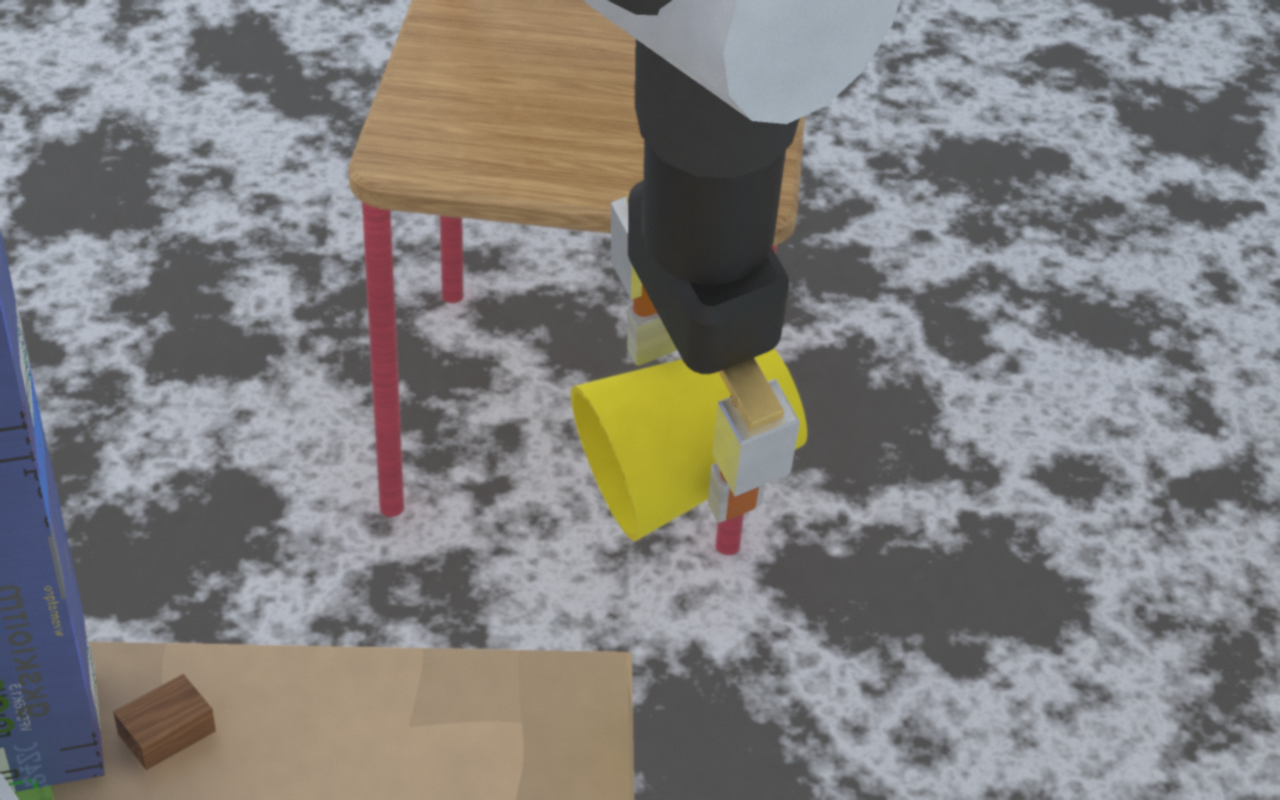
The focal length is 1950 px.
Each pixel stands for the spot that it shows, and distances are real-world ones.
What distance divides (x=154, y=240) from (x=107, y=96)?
13.70 inches

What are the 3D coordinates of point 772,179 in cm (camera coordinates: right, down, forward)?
(4.1, -6.8, 60.4)

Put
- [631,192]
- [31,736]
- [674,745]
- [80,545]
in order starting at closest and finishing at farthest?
[631,192] → [31,736] → [674,745] → [80,545]

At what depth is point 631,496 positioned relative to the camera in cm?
74.5

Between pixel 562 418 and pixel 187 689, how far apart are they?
60.43 inches

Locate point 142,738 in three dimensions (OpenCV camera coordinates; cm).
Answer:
(-19.7, 13.4, 77.5)

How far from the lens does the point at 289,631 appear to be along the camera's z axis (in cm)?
206.0

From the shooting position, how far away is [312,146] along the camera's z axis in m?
2.706

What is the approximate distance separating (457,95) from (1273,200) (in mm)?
1292

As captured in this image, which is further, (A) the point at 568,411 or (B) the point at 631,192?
(A) the point at 568,411

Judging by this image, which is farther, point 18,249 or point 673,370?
point 18,249

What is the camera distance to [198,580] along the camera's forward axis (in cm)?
210.6

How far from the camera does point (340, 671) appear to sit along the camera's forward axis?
0.824m

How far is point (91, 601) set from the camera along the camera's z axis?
2.077 metres

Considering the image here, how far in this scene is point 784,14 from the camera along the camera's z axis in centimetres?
50.5

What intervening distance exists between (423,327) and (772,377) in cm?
170.0

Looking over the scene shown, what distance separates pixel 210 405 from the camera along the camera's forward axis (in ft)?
7.578
